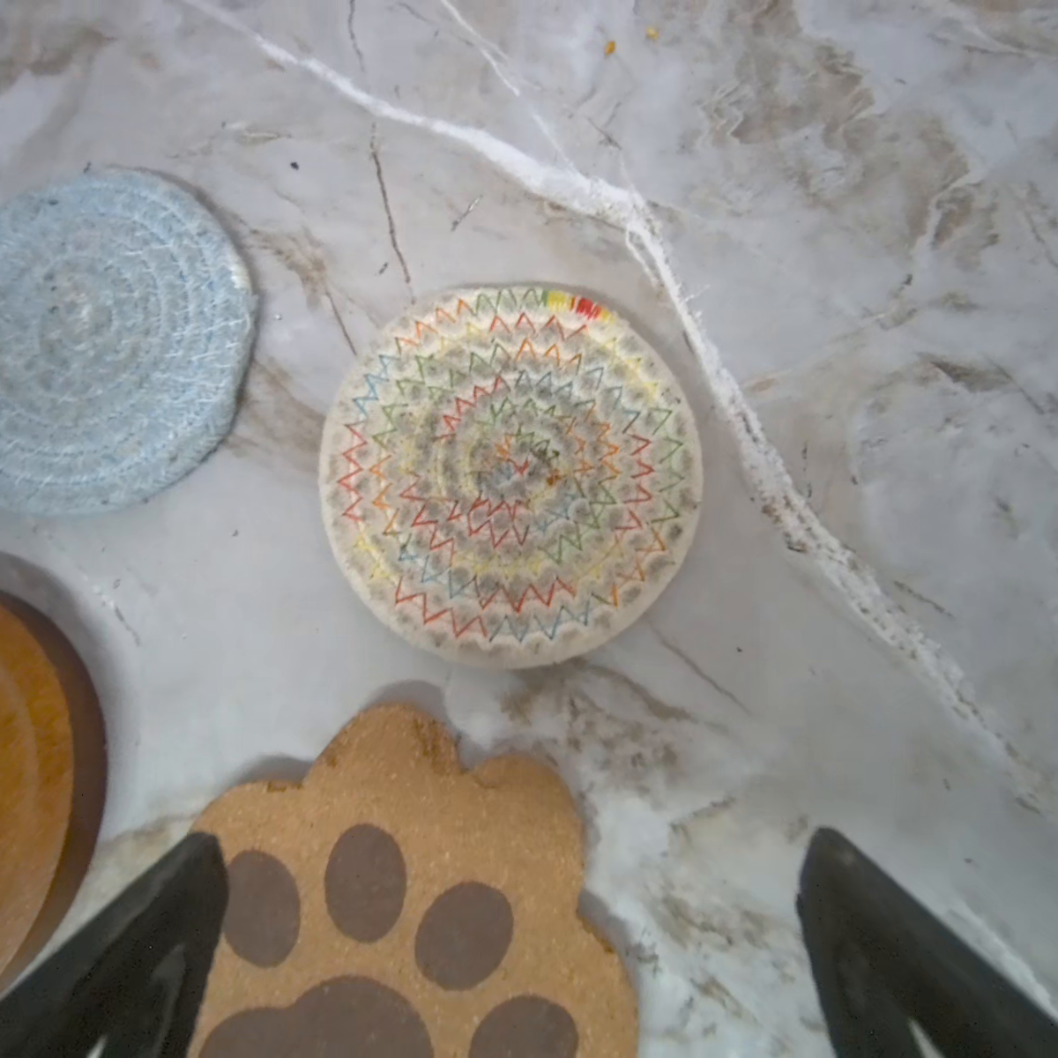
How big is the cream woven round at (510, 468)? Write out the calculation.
Actual size ≈ 10.6 cm
Edge pixels: (499, 285), (522, 668)
Size in pixels = √((522 − 499)² + (668 − 285)²) = 384 px
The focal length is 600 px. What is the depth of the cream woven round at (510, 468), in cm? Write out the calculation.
Depth = focal length × actual size / size in pixels = 600 × 10.6 / 384 = 16.6 cm
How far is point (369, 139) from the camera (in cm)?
19.8
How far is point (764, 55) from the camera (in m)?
0.200
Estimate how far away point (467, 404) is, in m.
0.174
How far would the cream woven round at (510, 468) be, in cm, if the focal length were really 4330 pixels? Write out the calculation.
Depth = focal length × actual size / size in pixels = 4330 × 10.6 / 384 = 119.5 cm
